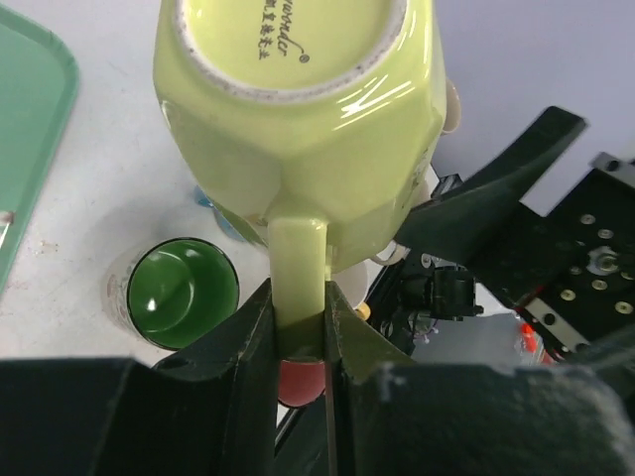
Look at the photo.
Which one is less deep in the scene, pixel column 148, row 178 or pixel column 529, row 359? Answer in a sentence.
Pixel column 148, row 178 is nearer the lens.

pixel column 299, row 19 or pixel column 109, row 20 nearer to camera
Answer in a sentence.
Pixel column 299, row 19 is the nearer one.

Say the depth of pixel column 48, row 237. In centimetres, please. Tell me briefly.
Depth: 37.2 cm.

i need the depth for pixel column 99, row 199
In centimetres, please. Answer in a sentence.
The camera is 40.3 cm from pixel column 99, row 199.

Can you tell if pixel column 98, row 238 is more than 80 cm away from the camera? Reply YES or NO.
NO

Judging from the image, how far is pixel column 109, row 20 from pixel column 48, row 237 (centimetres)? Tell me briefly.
Somewhere around 24.5 cm.

